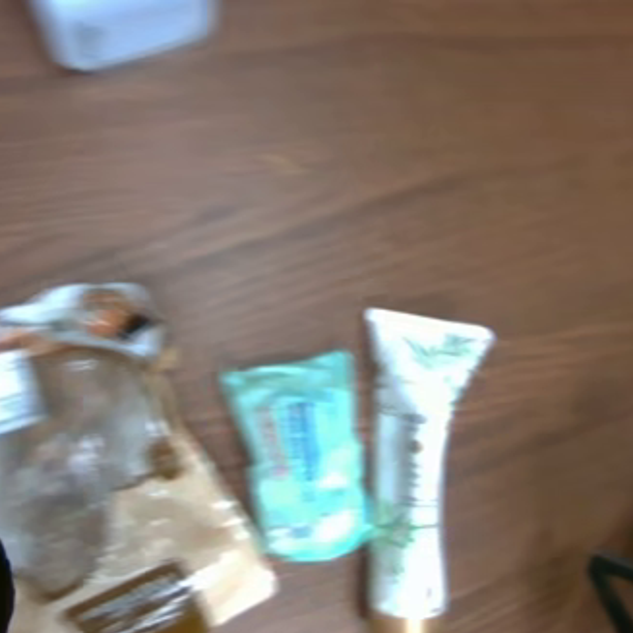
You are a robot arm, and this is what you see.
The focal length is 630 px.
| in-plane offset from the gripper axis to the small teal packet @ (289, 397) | 0.03 meters left; 0.12 meters down |
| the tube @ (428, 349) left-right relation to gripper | right |
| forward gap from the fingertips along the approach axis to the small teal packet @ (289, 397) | 0.26 meters |
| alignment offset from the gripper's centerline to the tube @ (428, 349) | 0.06 meters right; 0.10 meters down |
